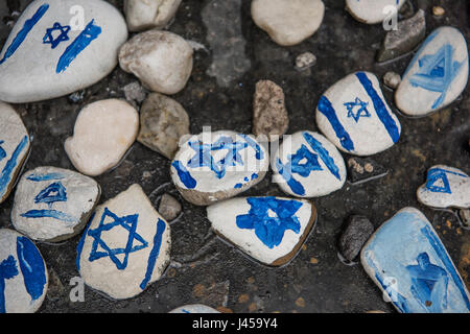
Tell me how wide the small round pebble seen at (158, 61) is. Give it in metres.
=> That'd be about 0.042 metres.
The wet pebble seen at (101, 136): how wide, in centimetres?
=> Around 3.4 centimetres across.
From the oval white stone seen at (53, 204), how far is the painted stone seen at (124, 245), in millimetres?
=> roughly 46 millimetres
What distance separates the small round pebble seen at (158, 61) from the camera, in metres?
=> 0.358 metres.
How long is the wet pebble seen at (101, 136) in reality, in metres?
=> close to 0.047 metres
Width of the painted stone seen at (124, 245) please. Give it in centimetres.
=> About 5.0 centimetres, judging by the image.
